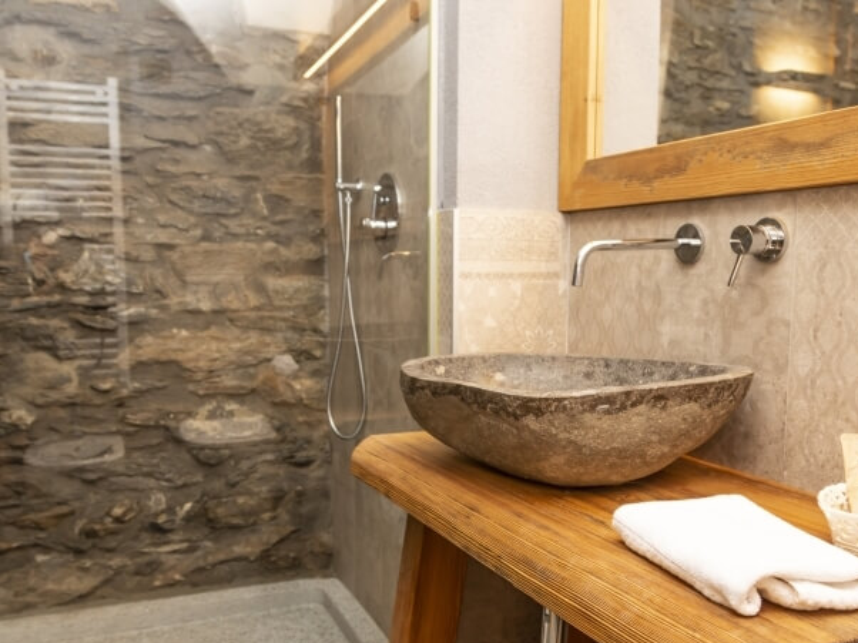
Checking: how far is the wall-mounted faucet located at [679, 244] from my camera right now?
170 centimetres
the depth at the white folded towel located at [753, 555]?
112 centimetres
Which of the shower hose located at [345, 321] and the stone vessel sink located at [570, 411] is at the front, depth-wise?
the stone vessel sink
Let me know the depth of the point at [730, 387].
146 centimetres
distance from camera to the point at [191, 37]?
254 centimetres
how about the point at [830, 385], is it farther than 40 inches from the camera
yes
